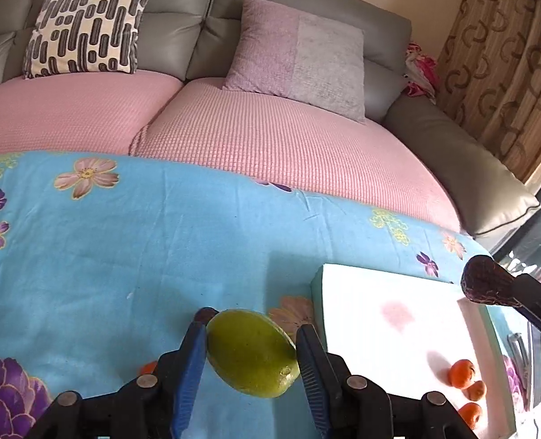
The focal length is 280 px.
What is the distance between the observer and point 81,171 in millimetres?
288

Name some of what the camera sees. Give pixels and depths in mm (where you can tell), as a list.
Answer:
- green lemon (251, 359): 102 mm
- grey sofa (199, 2)
- lilac cushion (302, 51): 647 mm
- black-and-white patterned cushion (88, 24)
- blue floral cloth (74, 264): 204 mm

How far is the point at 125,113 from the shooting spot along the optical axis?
0.464 m

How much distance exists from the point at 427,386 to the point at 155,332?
0.279 meters

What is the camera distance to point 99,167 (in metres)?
0.302

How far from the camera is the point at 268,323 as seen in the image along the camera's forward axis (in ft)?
0.377

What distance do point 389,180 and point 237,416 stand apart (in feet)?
1.654

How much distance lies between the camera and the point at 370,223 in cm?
38.8

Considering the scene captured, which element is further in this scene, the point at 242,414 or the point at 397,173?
the point at 397,173

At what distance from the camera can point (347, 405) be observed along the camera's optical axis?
64mm

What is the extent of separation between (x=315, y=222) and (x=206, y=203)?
13.8cm

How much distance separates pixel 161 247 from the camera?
0.251 metres

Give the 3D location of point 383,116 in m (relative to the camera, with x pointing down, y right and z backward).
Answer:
(-0.395, 0.422, -0.912)

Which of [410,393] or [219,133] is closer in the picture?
[410,393]

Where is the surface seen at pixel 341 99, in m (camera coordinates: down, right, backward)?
(-0.336, 0.200, -0.694)

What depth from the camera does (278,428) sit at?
0.163 meters

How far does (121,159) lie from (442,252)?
1.717 ft

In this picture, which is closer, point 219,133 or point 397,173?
point 219,133
